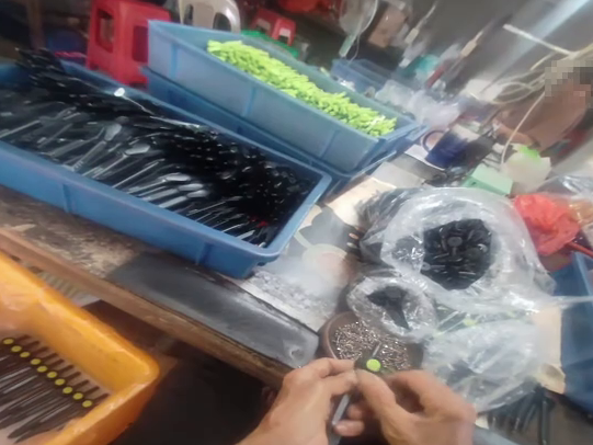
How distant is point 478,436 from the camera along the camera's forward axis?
0.29 meters

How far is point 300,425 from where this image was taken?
19.5 centimetres

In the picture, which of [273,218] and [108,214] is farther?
[273,218]

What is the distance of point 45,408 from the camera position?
0.44 metres

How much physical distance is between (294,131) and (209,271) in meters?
0.34

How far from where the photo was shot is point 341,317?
1.204ft

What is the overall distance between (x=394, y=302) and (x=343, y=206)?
298mm

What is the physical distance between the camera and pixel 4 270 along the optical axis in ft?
1.38

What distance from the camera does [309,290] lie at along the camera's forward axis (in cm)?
40.7

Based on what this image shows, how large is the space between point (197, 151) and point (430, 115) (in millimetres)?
899

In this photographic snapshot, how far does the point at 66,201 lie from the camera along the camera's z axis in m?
0.35

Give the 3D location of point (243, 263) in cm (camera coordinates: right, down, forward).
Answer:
(-5.6, 5.7, 35.8)

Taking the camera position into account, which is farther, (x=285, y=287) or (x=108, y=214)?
(x=285, y=287)

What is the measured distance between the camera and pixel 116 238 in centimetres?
36.6

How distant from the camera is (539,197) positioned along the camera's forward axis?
3.182 ft

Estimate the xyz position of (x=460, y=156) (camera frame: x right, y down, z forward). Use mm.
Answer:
(481, -239, 1139)

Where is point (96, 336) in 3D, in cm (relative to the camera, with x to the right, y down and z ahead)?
(-25.1, 18.6, 38.9)

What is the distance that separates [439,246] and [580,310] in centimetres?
25.7

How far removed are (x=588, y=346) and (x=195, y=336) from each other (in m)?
0.51

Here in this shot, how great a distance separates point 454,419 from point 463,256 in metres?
0.35
